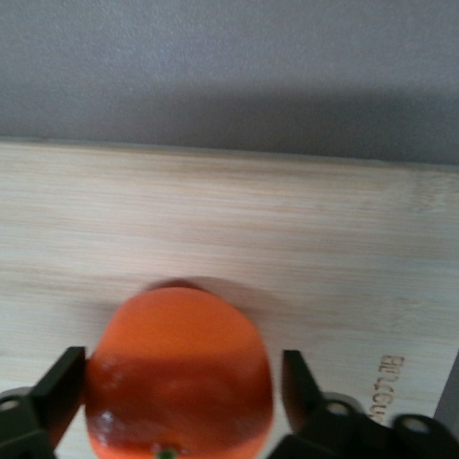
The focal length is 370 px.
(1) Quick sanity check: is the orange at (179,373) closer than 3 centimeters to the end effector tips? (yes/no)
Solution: No
